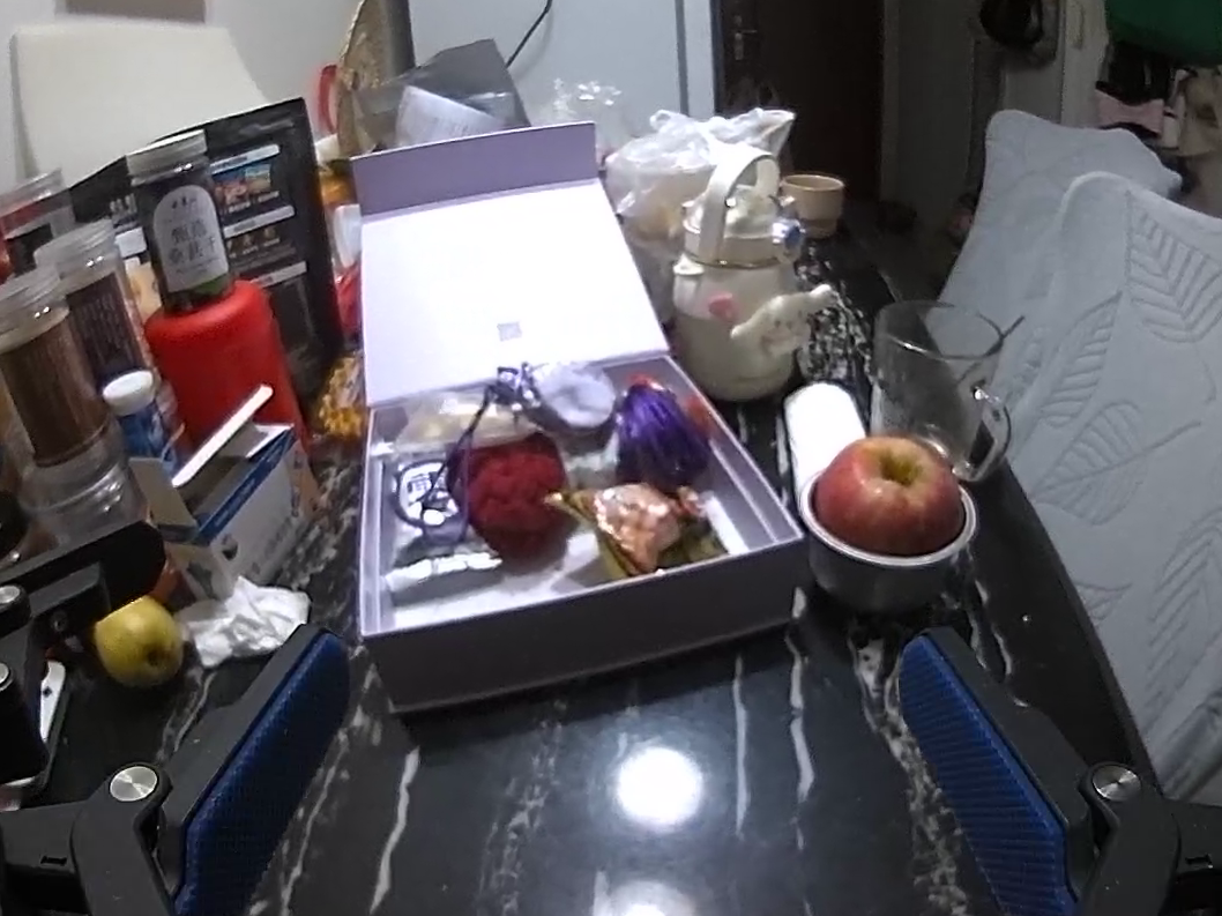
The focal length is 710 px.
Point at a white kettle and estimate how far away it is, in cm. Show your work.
Position in the image: (745, 312)
Edge pixels: (673, 307), (799, 249)
Size in pixels = sqrt((799 - 673)**2 + (307 - 249)**2) = 139 px
Actual size ~ 10.6 cm
Depth = focal length * actual size / size in pixels = 710 * 10.6 / 139 = 54.1 cm
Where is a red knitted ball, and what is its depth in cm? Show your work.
Position in the image: (508, 478)
Edge pixels: (512, 443), (521, 558)
Size in pixels = sqrt((521 - 512)**2 + (558 - 443)**2) = 115 px
Actual size ~ 7.1 cm
Depth = focal length * actual size / size in pixels = 710 * 7.1 / 115 = 43.8 cm
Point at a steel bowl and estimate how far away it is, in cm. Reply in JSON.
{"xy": [873, 583], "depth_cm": 34.3}
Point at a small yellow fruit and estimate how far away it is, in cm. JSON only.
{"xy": [135, 640], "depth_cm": 31.4}
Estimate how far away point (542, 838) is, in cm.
27.2
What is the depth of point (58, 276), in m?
0.31
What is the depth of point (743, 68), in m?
3.50
